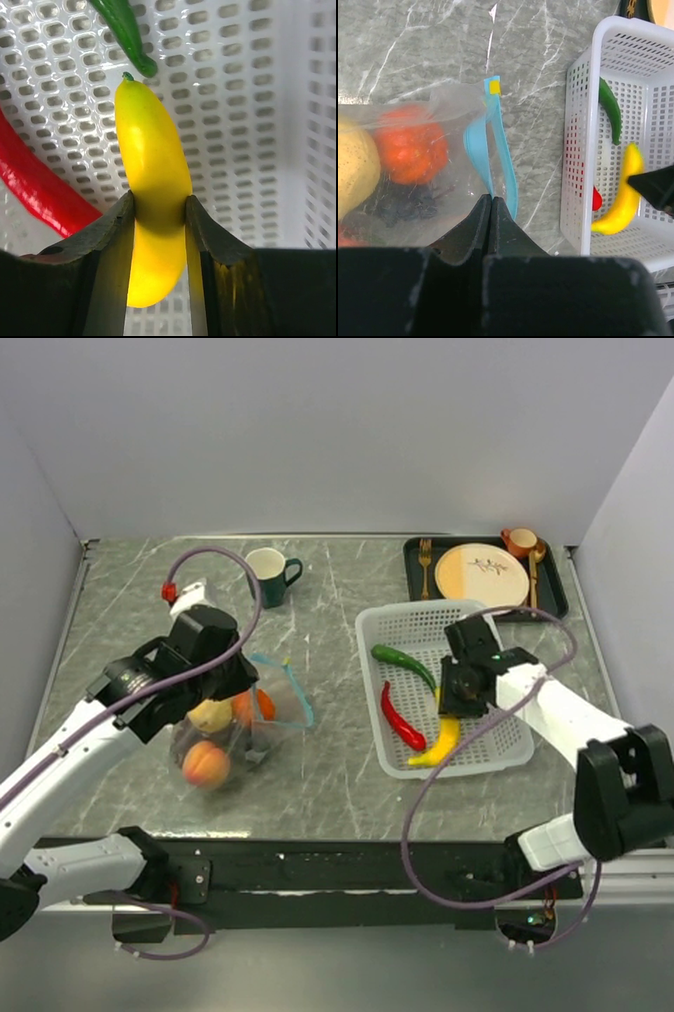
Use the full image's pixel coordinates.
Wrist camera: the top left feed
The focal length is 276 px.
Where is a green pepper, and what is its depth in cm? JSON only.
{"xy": [124, 32], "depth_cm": 13.9}
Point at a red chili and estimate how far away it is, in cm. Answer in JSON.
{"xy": [11, 154], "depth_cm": 17.0}
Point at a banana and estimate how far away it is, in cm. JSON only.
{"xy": [151, 140], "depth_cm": 12.5}
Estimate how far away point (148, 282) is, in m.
0.162
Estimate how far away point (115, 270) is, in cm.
8.6
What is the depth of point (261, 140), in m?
0.175
